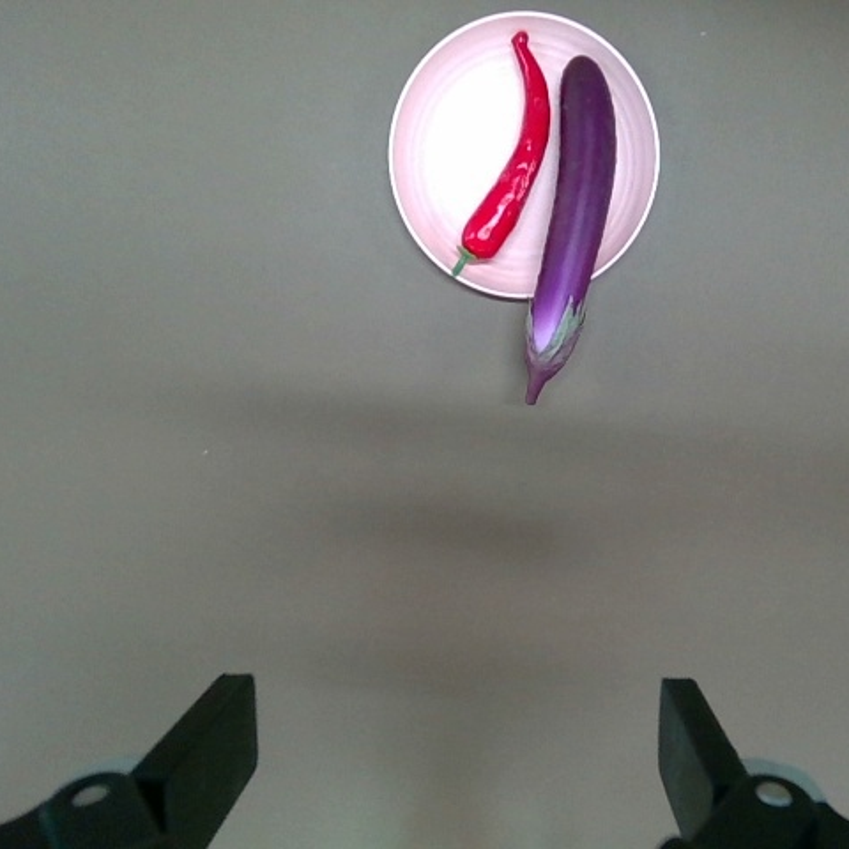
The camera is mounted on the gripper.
Q1. State the lateral offset of the eggplant @ 588,160 with respect to the gripper tips. [cm] Tell me briefly.
A1. 6.7cm right to line up with the eggplant @ 588,160.

Q2. In a straight line, how far is the chili pepper @ 492,221 from the fingertips? [cm] Tell me briefly.
A2. 39.6cm away.

Q3. What vertical jog, in the end effector's frame, puts the fingertips in line with the eggplant @ 588,160? [cm] Tell me briefly.
A3. Should be 22.2cm up.

Q4. Moving forward 19cm along where it's aimed, does the hand stay short of the eggplant @ 588,160?
A4. Yes

